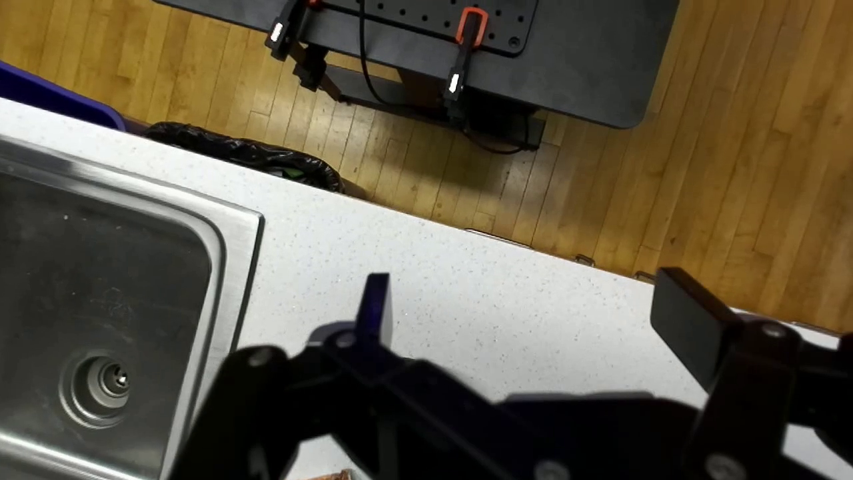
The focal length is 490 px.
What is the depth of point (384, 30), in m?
0.554
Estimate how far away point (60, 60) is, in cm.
142.7
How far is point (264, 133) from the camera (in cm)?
140.0
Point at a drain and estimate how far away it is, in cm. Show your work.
Pixel: (96, 379)
Endpoints: (87, 425), (102, 355)
Apparent size = √((102 - 87)² + (425 - 355)²) = 72 px
Actual size ≈ 10.0 cm
Depth = focal length × actual size / apparent size = 490 × 10.0 / 72 = 68.1 cm
